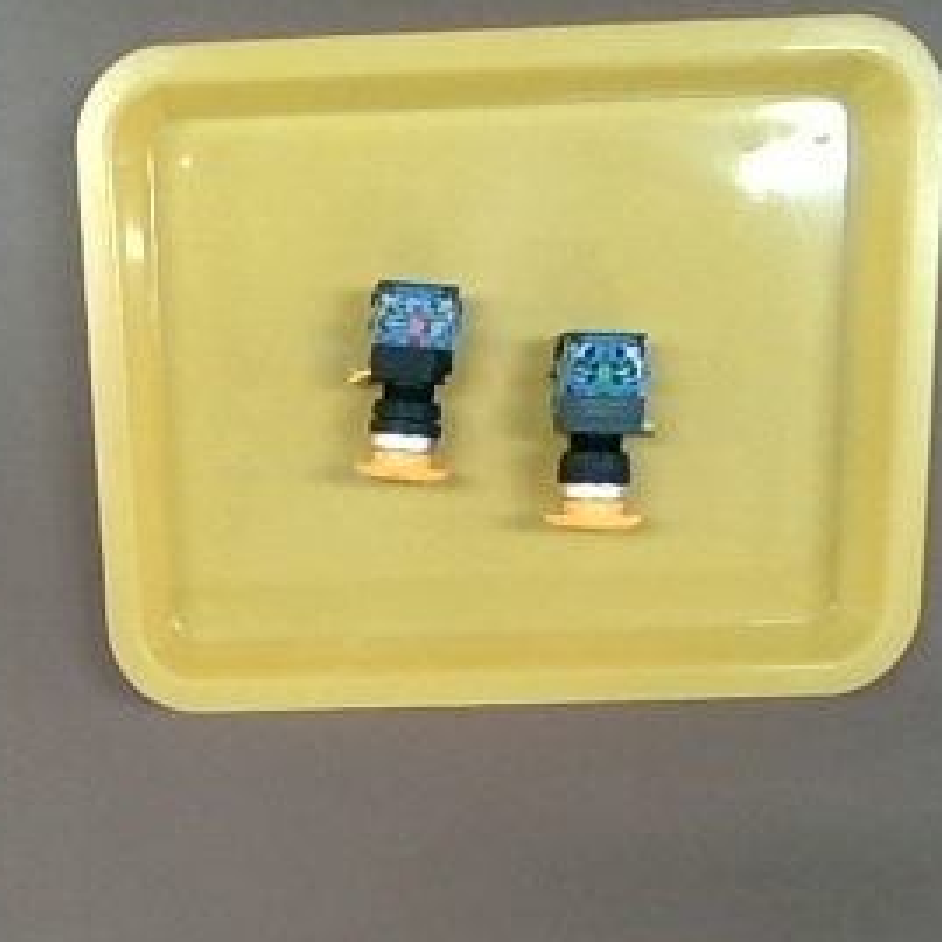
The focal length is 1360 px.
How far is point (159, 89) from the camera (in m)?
0.52
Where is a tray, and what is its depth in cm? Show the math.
Location: (183, 614)
Edges: (92, 378), (932, 354)
Size in the image = sqrt((932 - 92)**2 + (378 - 354)**2) = 840 px
Real size ~ 33.2 cm
Distance = focal length * real size / size in the image = 1360 * 33.2 / 840 = 53.8 cm
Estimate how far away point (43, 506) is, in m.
0.58
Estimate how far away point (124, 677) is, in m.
0.59
